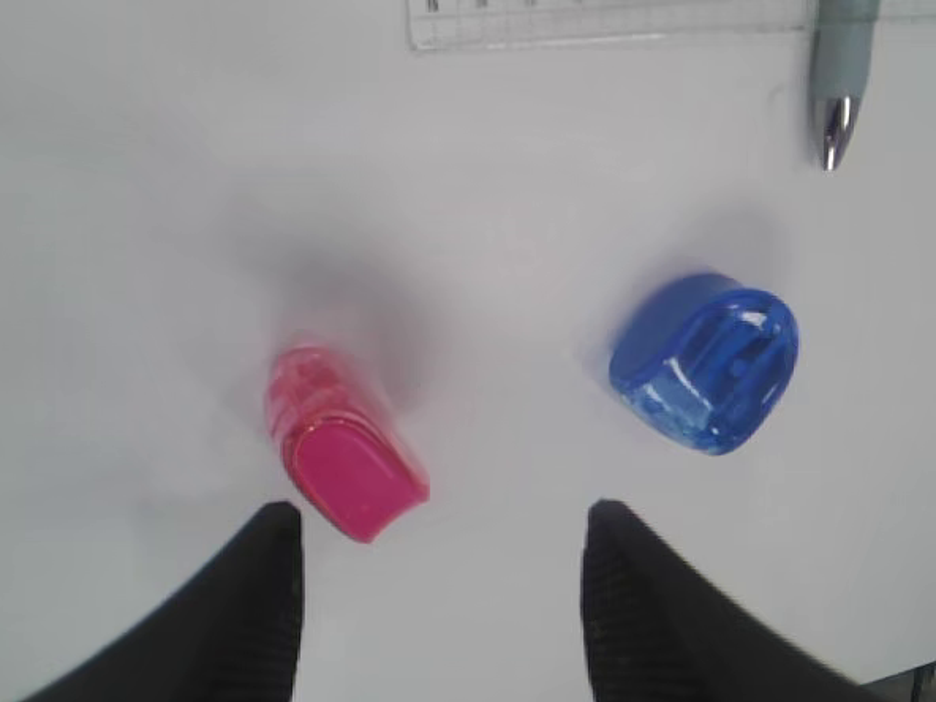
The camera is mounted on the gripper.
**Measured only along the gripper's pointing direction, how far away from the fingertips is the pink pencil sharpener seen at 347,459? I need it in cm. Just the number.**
2.5

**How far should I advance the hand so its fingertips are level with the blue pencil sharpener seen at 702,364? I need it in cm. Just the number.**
6.5

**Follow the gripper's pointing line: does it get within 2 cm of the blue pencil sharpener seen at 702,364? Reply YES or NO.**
NO

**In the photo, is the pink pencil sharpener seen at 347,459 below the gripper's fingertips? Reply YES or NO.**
NO

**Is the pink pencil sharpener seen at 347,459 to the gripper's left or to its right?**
left

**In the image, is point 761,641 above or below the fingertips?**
below

